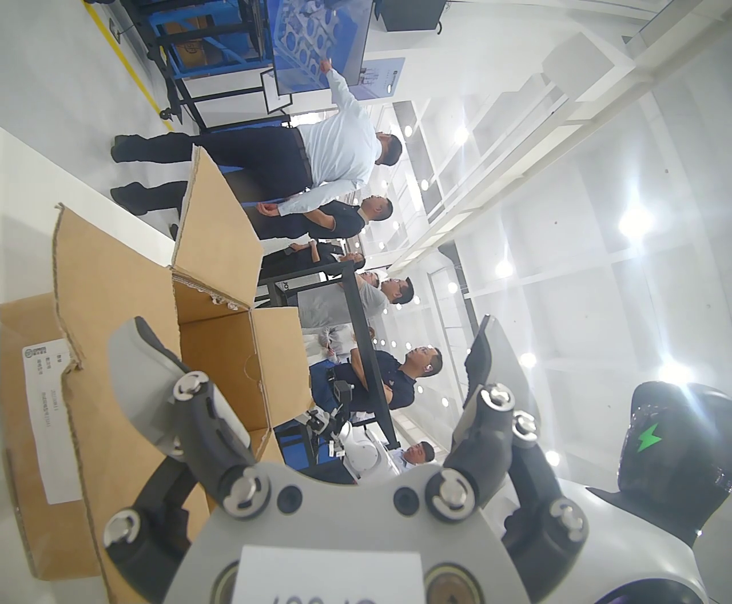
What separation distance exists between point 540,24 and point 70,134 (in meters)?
4.250

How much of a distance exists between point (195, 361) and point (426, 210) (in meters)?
6.069

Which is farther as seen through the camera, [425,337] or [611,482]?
[425,337]

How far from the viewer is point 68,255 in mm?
112

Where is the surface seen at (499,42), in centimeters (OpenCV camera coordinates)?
(163.1, -289.1, 276.3)

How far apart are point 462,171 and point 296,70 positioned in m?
3.622

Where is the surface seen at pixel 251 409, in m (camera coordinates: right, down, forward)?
(-0.181, 0.189, 0.498)

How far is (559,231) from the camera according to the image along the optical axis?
4120 mm

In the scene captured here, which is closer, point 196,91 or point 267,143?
point 267,143

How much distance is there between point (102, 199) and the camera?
386 mm

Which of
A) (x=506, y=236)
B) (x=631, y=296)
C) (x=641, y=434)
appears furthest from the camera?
(x=506, y=236)

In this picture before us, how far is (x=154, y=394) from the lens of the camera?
0.259 feet

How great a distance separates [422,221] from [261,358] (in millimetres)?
6059

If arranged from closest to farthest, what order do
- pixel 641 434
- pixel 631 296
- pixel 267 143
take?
1. pixel 641 434
2. pixel 267 143
3. pixel 631 296

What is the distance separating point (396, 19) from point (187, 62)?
1.924m

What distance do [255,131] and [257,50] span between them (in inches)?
53.61

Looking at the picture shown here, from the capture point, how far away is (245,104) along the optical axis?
295.7cm

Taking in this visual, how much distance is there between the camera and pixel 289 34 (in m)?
2.026

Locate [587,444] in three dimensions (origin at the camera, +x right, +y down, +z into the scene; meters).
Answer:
(3.732, 2.173, 4.073)

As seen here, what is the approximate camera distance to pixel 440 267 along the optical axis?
6.345 metres

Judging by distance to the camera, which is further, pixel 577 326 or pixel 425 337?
pixel 425 337

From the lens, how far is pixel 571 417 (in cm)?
424.5

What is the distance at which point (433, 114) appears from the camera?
4.699 m
